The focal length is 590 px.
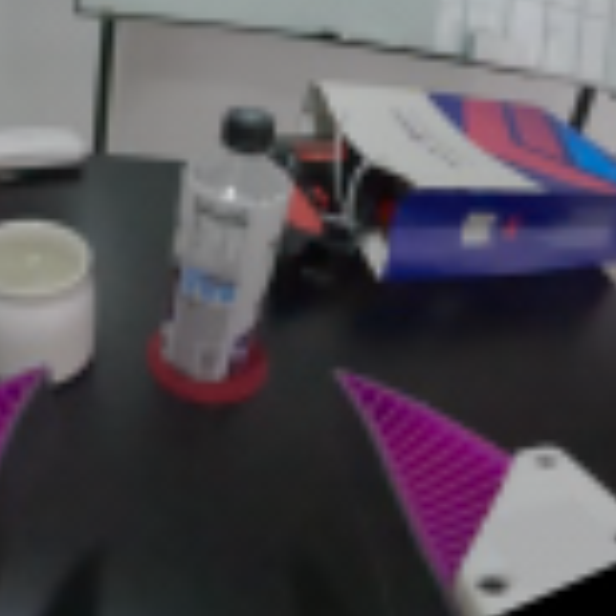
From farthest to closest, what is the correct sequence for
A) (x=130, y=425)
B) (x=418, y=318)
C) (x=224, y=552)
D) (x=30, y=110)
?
(x=30, y=110), (x=418, y=318), (x=130, y=425), (x=224, y=552)

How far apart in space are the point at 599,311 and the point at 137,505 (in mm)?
524

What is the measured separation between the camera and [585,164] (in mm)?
693

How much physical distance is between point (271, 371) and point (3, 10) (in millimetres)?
1163

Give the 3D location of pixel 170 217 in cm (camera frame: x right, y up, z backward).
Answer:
(-13.7, 8.9, -57.4)

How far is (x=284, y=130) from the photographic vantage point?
141.9cm

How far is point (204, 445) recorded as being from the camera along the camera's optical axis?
1.215 feet

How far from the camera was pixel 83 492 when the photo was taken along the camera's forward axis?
317 millimetres

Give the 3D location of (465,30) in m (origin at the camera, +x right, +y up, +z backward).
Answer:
(0.306, 0.480, -0.956)

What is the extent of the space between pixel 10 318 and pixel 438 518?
0.963 ft

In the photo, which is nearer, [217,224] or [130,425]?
[217,224]

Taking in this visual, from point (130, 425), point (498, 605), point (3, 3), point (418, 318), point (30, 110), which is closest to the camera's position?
point (498, 605)

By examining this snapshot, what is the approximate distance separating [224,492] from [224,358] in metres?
0.094

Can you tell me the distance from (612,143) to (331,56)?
1139mm

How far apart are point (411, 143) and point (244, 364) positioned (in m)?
0.357

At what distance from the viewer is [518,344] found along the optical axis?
533 millimetres

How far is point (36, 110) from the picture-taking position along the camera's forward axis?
4.113 feet

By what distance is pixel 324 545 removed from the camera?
1.088 feet

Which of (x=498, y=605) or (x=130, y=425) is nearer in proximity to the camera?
(x=498, y=605)

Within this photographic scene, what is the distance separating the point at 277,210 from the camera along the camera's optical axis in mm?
337

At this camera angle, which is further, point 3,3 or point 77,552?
point 3,3

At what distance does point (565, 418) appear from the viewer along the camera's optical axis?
0.462 meters

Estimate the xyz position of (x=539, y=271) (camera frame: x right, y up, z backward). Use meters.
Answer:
(0.272, 0.029, -0.651)
